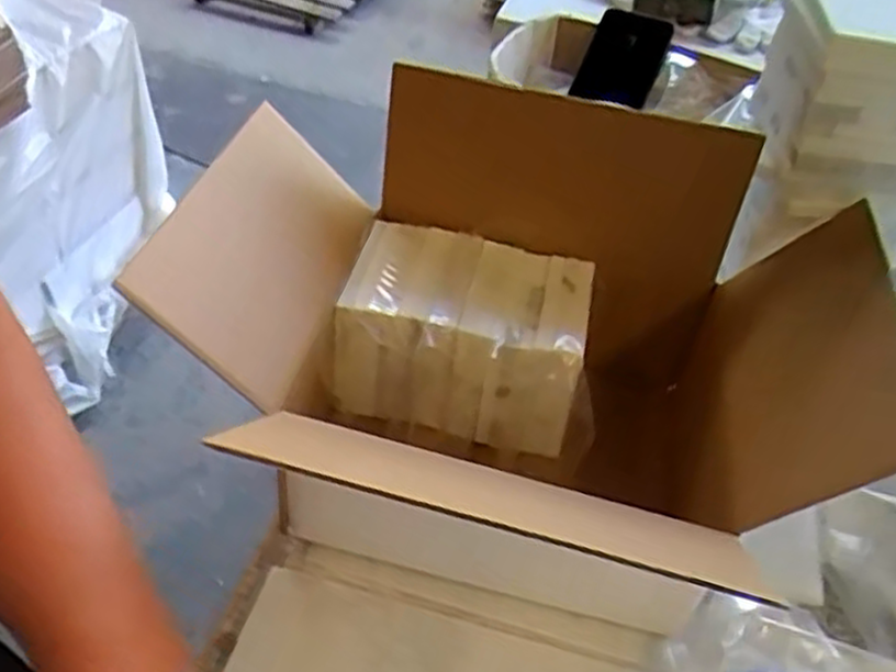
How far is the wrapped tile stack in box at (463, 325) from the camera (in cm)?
57.3
